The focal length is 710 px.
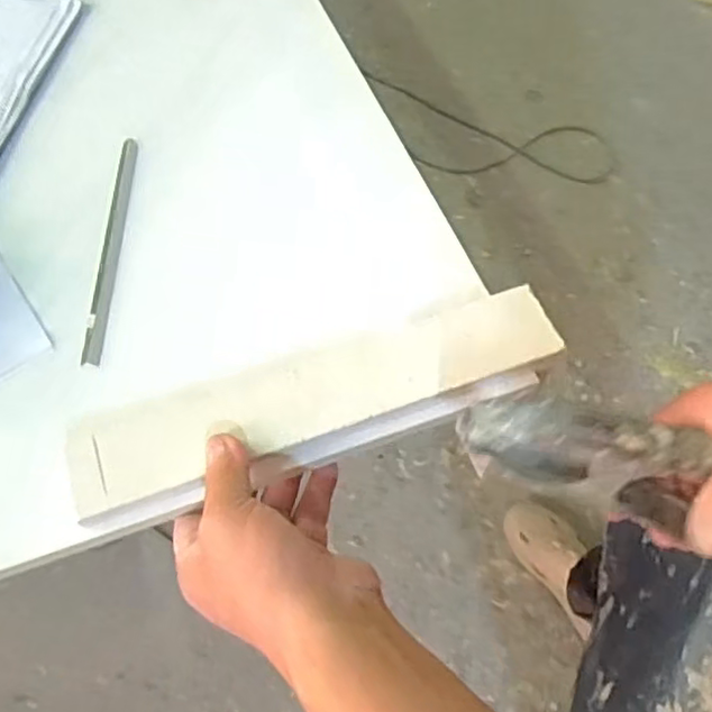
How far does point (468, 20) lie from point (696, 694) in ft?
6.704

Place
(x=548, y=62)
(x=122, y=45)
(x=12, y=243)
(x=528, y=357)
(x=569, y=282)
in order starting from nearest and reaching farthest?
1. (x=528, y=357)
2. (x=12, y=243)
3. (x=122, y=45)
4. (x=569, y=282)
5. (x=548, y=62)

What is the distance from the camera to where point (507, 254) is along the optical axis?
1.646m

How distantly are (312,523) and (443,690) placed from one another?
13.6 centimetres

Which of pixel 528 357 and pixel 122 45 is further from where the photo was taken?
pixel 122 45

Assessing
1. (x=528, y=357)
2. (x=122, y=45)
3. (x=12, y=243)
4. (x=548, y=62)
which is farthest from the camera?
(x=548, y=62)

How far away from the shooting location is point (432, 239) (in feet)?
1.621

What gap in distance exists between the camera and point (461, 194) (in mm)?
1740

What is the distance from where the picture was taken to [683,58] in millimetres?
2053

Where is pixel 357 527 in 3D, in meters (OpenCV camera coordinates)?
(0.002, 0.315, 1.319)

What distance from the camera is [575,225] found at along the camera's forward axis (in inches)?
66.80

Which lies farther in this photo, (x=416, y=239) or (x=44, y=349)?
(x=416, y=239)

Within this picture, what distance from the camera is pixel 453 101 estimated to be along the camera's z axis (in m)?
1.933

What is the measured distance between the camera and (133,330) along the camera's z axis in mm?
449

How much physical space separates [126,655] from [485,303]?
1023 mm

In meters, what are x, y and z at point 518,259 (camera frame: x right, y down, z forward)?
(0.370, -0.221, 1.638)

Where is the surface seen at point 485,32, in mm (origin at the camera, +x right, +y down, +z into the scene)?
(382, -957, 2092)

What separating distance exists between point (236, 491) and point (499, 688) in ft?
3.230

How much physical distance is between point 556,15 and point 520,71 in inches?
12.60

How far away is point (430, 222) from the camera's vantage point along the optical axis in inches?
19.72

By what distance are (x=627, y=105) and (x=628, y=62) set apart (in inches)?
7.81

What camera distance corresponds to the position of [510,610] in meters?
1.261

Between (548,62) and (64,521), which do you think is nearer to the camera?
(64,521)
